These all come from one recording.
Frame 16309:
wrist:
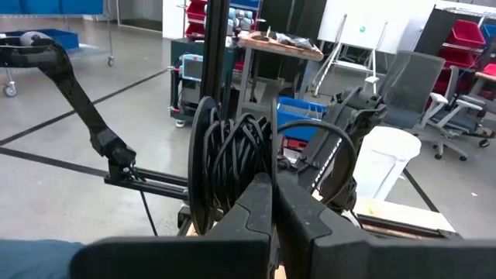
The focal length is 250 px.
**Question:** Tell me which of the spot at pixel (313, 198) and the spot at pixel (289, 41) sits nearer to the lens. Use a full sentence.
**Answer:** Comparing how far the spot at pixel (313, 198) and the spot at pixel (289, 41) are from the camera, the nearer is the spot at pixel (313, 198).

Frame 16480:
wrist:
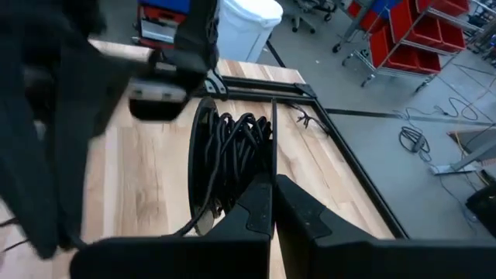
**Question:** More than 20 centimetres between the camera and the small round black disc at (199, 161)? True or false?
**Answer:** False.

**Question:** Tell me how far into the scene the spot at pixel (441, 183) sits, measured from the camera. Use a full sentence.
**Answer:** As far as I can tell, the spot at pixel (441, 183) is 222 centimetres from the camera.

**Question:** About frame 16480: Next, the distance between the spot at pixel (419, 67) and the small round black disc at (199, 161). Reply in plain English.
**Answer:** Straight-line distance, the spot at pixel (419, 67) to the small round black disc at (199, 161): 371 centimetres.

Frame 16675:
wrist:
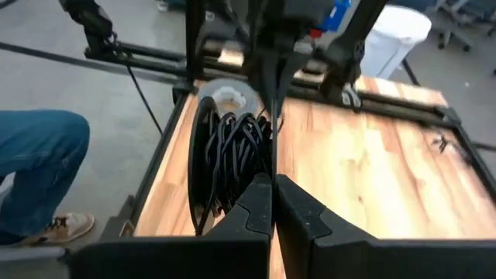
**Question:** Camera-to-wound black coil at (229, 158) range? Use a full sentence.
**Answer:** From where the picture was taken, the wound black coil at (229, 158) is about 12 centimetres away.

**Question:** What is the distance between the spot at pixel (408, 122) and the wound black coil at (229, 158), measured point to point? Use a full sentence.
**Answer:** The actual distance between the spot at pixel (408, 122) and the wound black coil at (229, 158) is close to 72 centimetres.

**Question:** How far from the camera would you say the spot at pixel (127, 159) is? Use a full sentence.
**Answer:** The distance from the camera to the spot at pixel (127, 159) comes out to 134 centimetres.

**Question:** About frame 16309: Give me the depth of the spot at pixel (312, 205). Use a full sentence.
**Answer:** The camera is separated from the spot at pixel (312, 205) by 7 centimetres.

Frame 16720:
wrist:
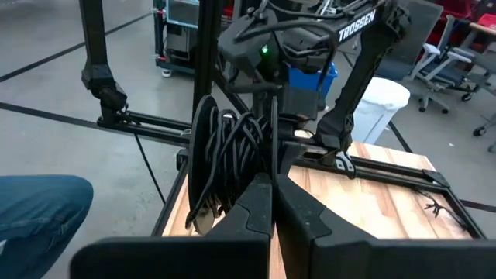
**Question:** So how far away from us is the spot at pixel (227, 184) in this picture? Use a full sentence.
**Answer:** The spot at pixel (227, 184) has a depth from the camera of 12 centimetres.

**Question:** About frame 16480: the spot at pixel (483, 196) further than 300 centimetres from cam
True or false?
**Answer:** False.

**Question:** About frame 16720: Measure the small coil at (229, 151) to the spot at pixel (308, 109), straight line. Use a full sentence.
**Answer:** The small coil at (229, 151) and the spot at pixel (308, 109) are 21 centimetres apart.

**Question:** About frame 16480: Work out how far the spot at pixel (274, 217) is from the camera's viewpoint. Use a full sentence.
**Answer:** The camera depth at the spot at pixel (274, 217) is 9 centimetres.

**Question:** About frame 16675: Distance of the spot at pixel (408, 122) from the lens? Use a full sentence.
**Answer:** The spot at pixel (408, 122) sits 69 centimetres from the camera.

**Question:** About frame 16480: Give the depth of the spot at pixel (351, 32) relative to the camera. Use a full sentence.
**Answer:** Relative to the camera, the spot at pixel (351, 32) sits at a depth of 325 centimetres.

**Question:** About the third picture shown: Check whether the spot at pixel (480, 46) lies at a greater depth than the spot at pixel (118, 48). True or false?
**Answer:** True.

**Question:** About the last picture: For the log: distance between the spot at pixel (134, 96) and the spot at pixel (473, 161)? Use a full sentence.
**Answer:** In the real scene, the spot at pixel (134, 96) and the spot at pixel (473, 161) are separated by 329 centimetres, point to point.

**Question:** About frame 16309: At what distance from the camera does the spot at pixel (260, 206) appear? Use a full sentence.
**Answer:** As far as I can tell, the spot at pixel (260, 206) is 7 centimetres from the camera.

